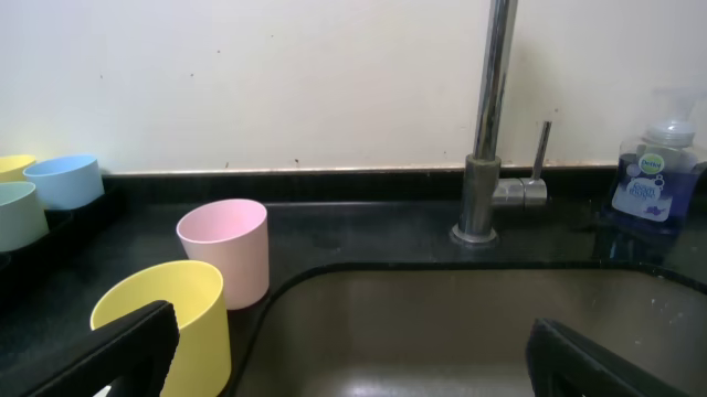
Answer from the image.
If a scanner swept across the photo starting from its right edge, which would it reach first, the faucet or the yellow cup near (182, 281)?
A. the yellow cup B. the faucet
B

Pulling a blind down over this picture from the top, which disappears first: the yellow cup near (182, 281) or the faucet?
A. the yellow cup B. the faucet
B

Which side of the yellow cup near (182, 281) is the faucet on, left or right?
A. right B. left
A

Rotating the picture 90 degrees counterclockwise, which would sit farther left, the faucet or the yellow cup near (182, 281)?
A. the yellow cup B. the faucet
B

